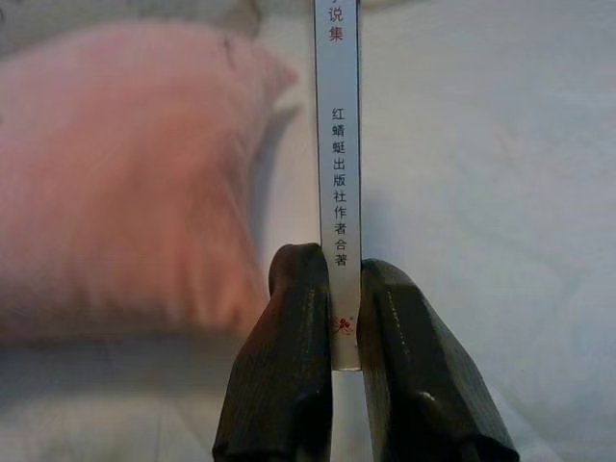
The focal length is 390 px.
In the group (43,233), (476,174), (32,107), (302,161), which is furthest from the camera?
(302,161)

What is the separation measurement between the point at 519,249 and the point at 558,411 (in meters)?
0.10

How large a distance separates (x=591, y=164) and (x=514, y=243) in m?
0.11

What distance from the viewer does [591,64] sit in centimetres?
43.8

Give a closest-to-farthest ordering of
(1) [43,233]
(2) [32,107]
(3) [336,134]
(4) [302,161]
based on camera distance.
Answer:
(3) [336,134], (1) [43,233], (2) [32,107], (4) [302,161]

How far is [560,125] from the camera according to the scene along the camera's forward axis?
1.154 feet

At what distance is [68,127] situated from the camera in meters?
0.23

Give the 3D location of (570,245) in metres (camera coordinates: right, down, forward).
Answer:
(0.164, 0.008, 0.249)

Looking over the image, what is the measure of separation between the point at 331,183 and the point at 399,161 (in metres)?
0.28

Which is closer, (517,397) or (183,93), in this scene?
(517,397)

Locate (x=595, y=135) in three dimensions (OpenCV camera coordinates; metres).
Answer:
(0.239, -0.082, 0.329)

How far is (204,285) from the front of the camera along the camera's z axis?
0.20 meters

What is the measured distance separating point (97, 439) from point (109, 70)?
0.805 ft

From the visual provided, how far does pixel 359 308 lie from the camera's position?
89 millimetres

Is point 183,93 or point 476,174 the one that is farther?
point 476,174

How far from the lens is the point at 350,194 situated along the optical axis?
87 millimetres

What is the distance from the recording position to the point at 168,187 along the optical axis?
0.21 meters

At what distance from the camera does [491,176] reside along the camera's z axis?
0.31 m

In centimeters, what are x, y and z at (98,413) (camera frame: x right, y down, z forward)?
(-13.3, 11.3, 24.9)

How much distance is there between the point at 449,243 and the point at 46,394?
11.14 inches

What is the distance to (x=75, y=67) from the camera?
282 mm

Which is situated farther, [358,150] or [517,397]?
[517,397]
